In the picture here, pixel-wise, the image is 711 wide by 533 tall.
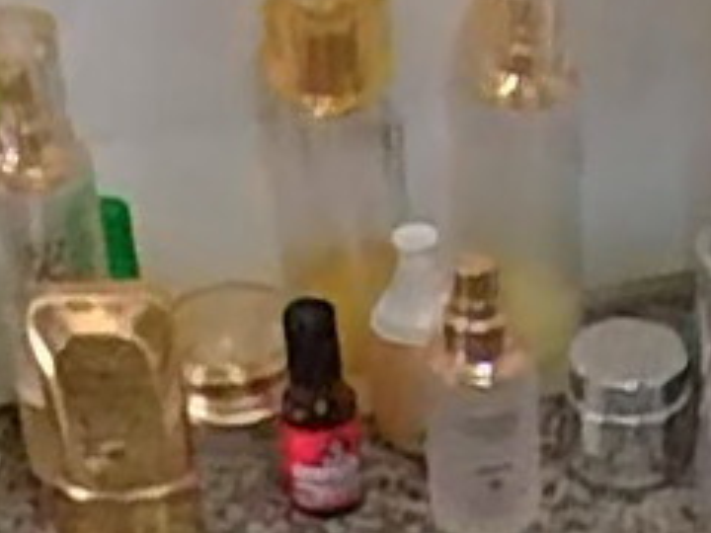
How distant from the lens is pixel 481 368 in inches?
27.36

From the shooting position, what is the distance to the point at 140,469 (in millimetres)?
703

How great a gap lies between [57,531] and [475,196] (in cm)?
21.2

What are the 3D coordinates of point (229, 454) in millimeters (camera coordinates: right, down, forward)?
(-49, 74, 764)

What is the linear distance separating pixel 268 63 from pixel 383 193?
0.067 meters

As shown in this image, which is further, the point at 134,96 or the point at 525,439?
the point at 134,96

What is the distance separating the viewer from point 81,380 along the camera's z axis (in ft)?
2.292

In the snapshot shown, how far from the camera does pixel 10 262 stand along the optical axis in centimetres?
71.7

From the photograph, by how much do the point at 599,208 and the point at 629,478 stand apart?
112mm

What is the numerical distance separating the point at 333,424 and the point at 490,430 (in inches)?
2.56

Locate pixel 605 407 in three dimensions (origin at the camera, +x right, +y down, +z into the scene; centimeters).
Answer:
(9.6, 5.4, 74.2)

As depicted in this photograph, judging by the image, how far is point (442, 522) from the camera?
733 mm

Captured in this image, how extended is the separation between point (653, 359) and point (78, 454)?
216 millimetres

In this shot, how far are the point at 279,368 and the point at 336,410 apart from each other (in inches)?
1.66

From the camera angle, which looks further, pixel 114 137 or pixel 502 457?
pixel 114 137

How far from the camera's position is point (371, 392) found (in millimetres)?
767

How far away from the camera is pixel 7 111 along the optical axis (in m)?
0.689

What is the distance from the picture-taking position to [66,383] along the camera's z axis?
70.2 centimetres

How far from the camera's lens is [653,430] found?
0.743m

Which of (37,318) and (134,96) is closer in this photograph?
(37,318)

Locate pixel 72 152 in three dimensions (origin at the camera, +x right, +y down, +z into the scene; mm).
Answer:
(-99, -40, 696)
